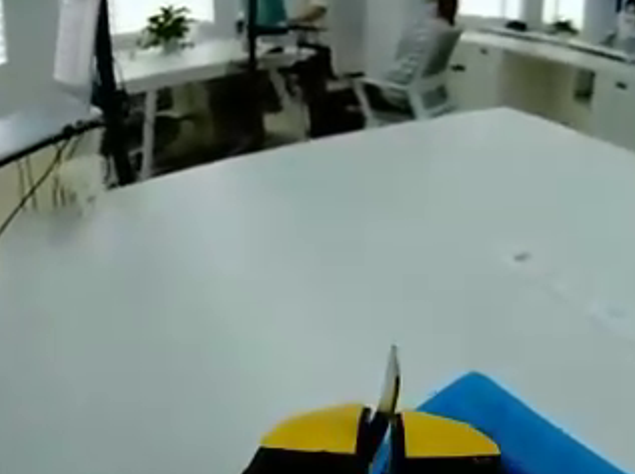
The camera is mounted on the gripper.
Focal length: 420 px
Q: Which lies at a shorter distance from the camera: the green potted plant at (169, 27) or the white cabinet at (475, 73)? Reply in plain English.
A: Going with the green potted plant.
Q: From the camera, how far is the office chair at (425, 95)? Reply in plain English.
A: 221.0 centimeters, roughly.
